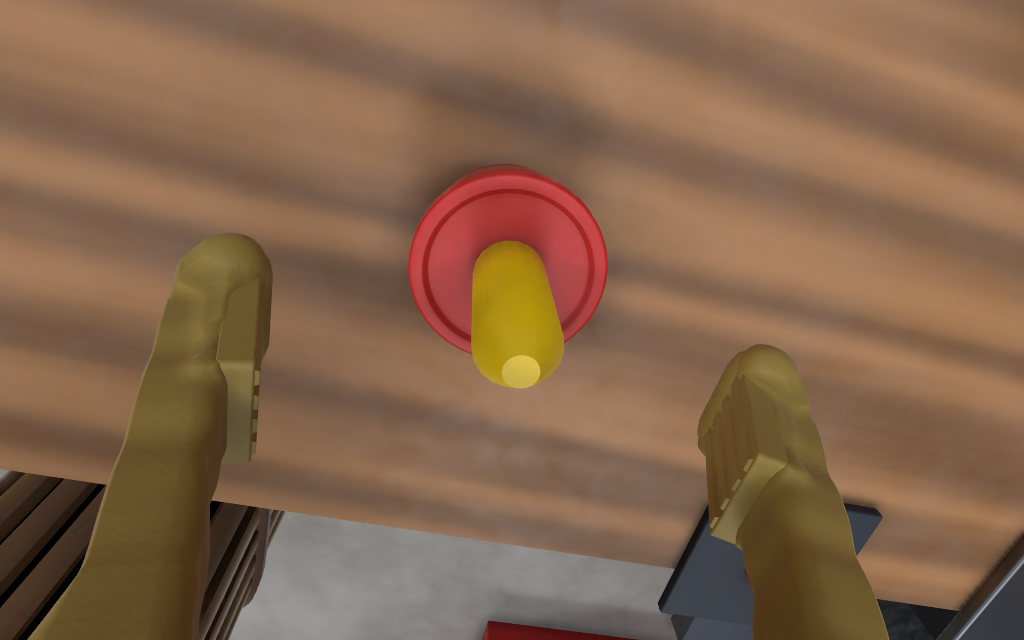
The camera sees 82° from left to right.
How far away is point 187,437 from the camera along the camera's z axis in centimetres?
7.9

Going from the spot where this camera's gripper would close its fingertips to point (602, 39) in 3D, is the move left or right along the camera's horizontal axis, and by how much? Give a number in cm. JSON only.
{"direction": "right", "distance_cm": 3.7}

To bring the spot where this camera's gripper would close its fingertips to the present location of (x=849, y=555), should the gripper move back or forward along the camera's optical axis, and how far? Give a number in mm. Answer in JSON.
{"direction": "back", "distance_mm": 45}

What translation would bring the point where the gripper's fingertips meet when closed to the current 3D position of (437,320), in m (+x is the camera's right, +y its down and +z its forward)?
(-0.026, -0.005, 0.085)

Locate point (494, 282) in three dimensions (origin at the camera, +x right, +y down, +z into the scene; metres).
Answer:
(-0.005, -0.011, 0.177)

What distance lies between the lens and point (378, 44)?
0.737 feet

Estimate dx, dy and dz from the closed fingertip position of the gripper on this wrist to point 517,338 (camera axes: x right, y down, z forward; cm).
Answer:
(0.3, -0.1, 1.7)

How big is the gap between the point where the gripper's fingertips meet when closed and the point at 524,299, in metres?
0.030

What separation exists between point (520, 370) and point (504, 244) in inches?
2.57

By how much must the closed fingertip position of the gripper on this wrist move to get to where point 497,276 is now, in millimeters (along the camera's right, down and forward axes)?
(-3, -19, 44)

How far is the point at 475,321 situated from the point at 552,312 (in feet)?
0.071

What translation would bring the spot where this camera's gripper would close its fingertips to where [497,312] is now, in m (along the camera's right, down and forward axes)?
(-0.002, -0.007, 0.023)

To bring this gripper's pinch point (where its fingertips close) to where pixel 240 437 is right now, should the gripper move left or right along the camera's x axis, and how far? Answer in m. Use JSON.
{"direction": "left", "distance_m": 0.043}

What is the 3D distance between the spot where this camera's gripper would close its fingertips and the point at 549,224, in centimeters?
8.4

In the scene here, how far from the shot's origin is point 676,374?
29.6cm

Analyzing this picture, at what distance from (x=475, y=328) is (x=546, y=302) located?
22 millimetres

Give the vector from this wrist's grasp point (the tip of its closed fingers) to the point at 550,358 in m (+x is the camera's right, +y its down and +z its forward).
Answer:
(0.012, 0.005, 0.022)

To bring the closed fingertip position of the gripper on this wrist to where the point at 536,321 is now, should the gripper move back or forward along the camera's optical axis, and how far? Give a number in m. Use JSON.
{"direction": "forward", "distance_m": 0.021}

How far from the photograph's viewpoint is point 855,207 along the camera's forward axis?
262 mm

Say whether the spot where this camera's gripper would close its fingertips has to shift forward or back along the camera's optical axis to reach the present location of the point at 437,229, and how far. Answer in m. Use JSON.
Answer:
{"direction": "forward", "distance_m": 0.071}
